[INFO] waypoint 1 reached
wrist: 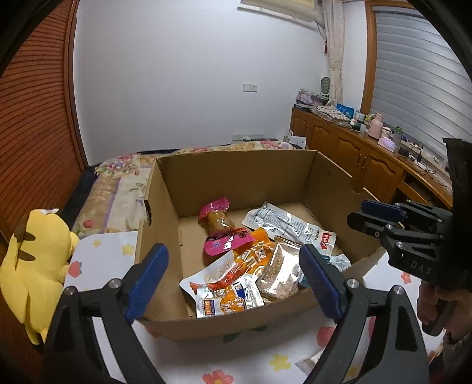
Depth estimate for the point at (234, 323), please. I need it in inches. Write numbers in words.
five inches
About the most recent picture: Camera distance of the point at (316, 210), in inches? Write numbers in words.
fourteen inches
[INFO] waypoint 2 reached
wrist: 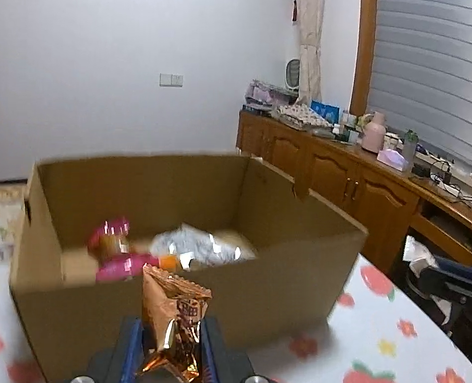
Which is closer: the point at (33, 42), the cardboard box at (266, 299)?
the cardboard box at (266, 299)
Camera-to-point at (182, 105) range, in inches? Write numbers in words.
eighty-four inches
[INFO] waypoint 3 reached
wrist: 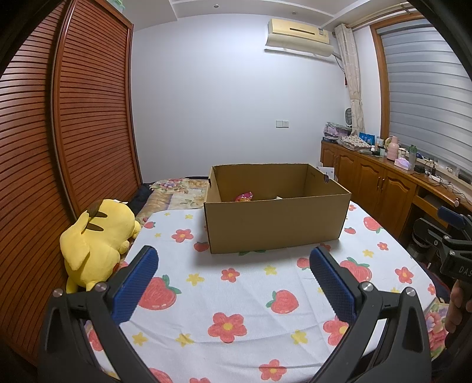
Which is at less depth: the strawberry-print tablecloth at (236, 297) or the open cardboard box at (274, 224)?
the strawberry-print tablecloth
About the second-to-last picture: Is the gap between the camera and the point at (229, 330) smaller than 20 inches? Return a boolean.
true
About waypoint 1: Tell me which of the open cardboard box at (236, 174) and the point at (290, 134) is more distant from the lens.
the point at (290, 134)
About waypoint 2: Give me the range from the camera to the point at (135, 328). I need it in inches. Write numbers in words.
four inches
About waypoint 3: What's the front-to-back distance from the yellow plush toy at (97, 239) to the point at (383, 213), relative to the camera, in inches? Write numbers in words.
twenty-seven inches
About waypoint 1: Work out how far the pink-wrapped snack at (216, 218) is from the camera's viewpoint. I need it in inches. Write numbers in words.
eleven inches
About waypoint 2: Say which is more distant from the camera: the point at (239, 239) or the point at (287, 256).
the point at (239, 239)
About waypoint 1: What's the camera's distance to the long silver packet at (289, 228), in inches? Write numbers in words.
twelve inches
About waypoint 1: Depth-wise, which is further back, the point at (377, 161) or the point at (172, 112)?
the point at (172, 112)
